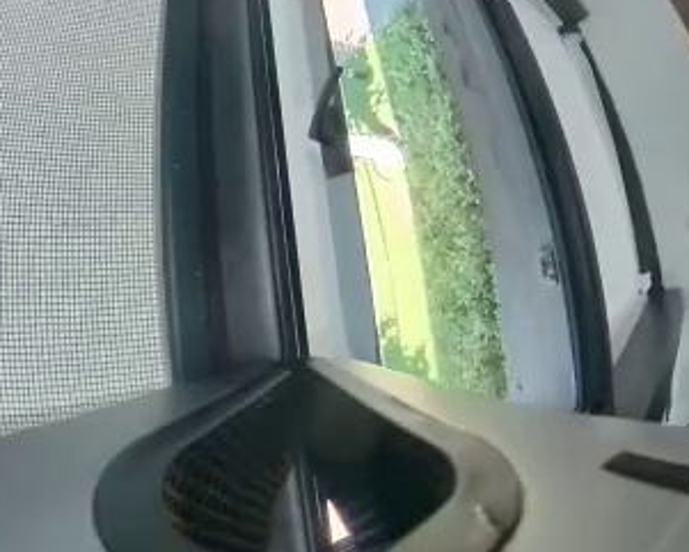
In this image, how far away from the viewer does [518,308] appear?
0.390 meters

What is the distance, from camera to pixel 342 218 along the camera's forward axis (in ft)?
1.777

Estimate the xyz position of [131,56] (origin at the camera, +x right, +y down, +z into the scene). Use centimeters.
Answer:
(-22.6, -22.4, 27.3)

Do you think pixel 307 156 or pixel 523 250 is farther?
pixel 307 156

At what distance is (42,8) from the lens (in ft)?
0.620

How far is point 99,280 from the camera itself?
10.21 inches

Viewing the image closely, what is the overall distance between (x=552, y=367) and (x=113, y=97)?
0.530 m

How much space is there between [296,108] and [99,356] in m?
0.437

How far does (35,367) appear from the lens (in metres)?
0.213

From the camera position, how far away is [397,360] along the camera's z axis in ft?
1.777

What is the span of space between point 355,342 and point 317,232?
178 mm

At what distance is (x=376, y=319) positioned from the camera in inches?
21.36

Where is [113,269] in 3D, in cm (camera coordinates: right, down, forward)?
(-20.2, 0.3, 26.9)

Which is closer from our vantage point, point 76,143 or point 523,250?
point 76,143

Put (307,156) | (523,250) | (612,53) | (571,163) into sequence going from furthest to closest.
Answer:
(612,53) → (307,156) → (523,250) → (571,163)

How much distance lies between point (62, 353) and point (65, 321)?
0.086ft

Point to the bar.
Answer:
(223, 60)

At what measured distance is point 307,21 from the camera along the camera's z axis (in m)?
0.541
